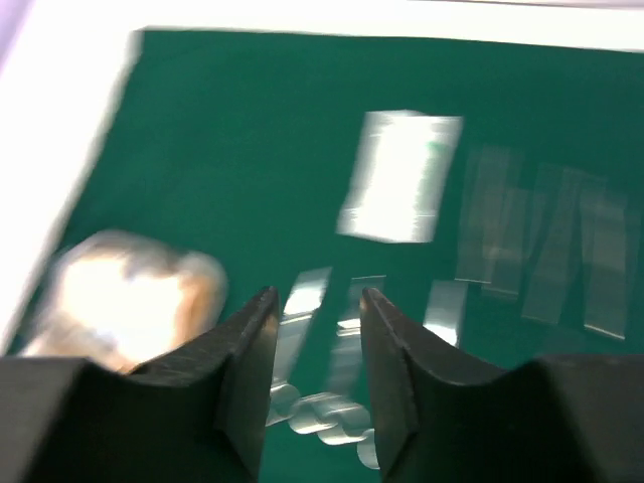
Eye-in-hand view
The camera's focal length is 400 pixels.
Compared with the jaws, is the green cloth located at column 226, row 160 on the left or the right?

Left.

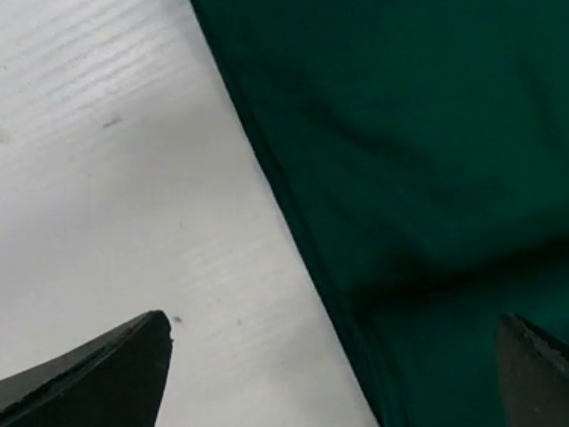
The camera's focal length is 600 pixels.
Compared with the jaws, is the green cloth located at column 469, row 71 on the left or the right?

Right.

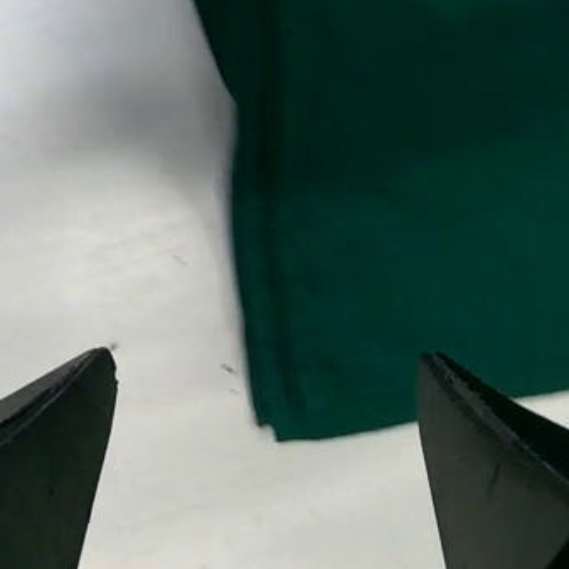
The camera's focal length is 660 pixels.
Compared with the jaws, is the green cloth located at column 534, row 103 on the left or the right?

Right.

